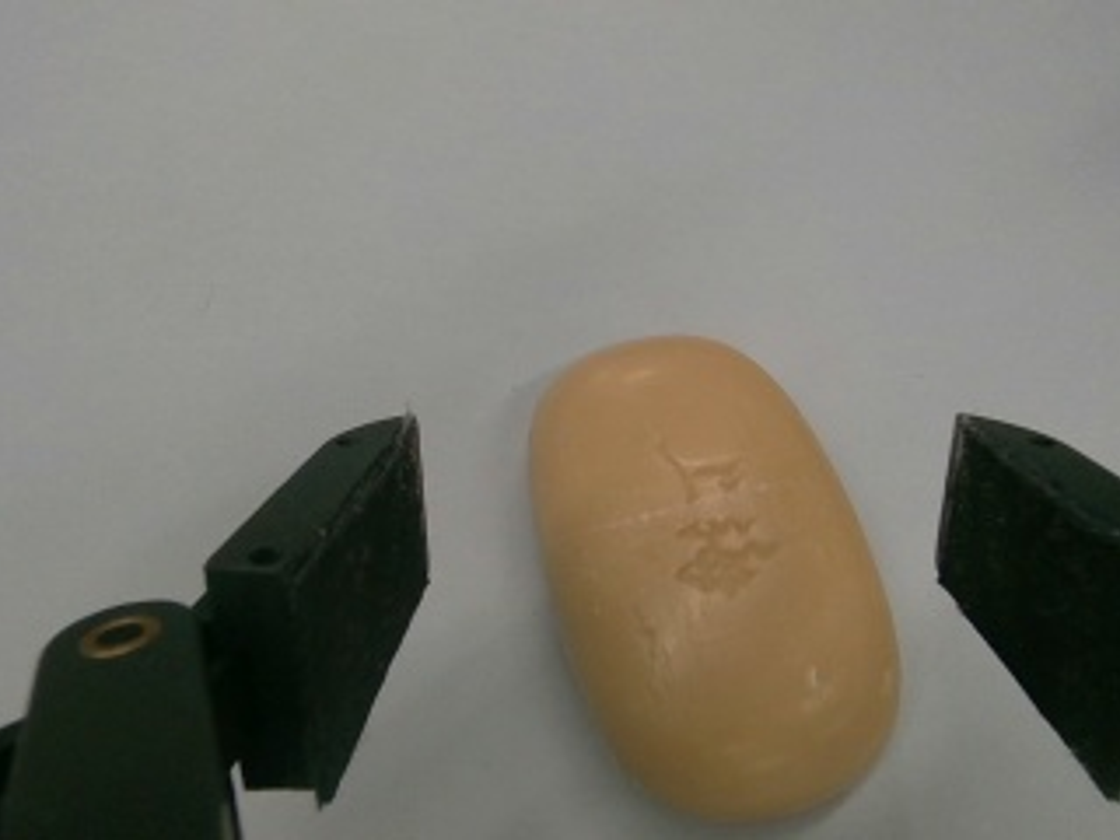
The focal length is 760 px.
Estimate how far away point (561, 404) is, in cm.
15.0
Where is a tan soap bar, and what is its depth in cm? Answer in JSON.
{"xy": [719, 593], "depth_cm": 12.7}
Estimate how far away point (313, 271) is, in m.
0.192
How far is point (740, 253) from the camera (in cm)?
19.7
